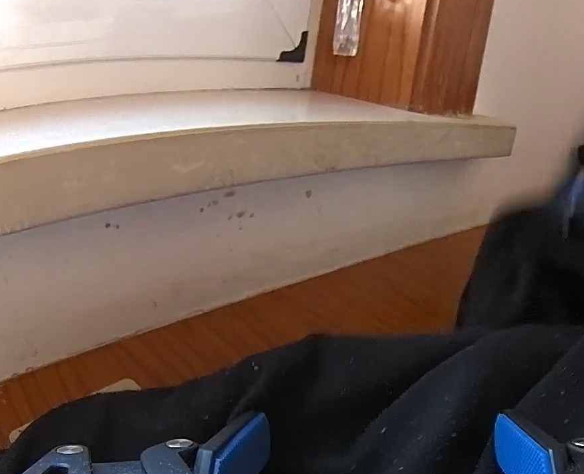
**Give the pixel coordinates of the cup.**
Cup not visible.

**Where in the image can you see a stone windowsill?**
(185,155)

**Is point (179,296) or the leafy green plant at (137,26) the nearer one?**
No leafy green plant in view.

